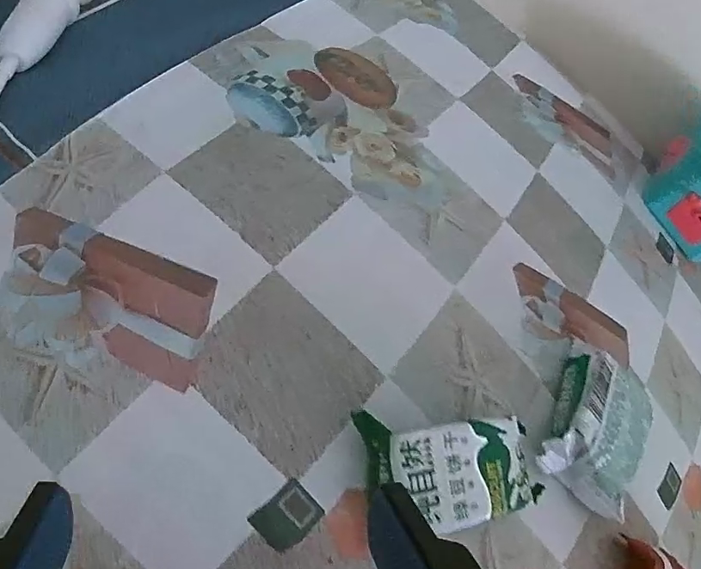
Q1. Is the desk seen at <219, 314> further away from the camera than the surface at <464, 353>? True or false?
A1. False.

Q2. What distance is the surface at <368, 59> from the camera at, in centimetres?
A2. 31.1

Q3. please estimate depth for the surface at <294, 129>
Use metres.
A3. 0.265

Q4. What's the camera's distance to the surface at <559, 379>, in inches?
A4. 10.3

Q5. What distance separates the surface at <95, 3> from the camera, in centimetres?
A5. 26.4

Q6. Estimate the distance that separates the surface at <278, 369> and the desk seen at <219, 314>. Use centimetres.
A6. 3.3

